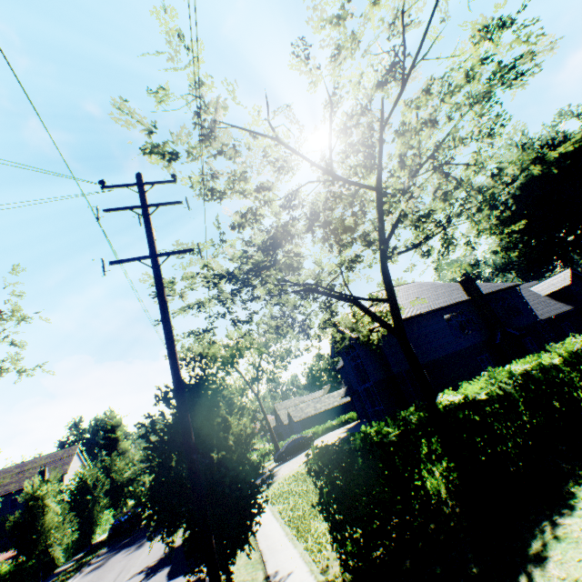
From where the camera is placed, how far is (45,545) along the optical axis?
17.4 meters

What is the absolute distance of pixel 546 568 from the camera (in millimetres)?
5496

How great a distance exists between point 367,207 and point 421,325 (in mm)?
14437

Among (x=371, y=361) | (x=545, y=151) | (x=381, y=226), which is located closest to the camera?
(x=381, y=226)

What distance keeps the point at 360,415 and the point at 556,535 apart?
110ft

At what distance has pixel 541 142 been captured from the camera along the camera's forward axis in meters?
44.2

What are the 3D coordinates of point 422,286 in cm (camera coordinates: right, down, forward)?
(1293, -40, 2862)

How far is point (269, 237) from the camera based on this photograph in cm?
1036

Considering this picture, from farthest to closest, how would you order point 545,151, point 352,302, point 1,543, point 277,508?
point 545,151, point 1,543, point 277,508, point 352,302

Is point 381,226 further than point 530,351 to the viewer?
No

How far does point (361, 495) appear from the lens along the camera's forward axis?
26.0ft

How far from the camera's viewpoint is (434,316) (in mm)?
22875

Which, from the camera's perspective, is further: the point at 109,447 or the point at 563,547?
the point at 109,447

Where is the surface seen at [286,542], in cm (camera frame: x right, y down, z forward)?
(-16, 990, 1145)

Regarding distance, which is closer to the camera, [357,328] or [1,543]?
[357,328]

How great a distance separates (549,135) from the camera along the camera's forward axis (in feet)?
150

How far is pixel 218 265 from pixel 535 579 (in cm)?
1162

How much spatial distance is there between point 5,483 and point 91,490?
38.6m

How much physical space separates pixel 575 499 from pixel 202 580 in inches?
332

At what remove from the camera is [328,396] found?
171 feet

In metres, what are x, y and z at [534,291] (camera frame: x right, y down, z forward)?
(25.86, 0.05, 30.94)

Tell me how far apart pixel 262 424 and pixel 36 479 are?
65.4 feet

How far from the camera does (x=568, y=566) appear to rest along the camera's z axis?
5.29 metres
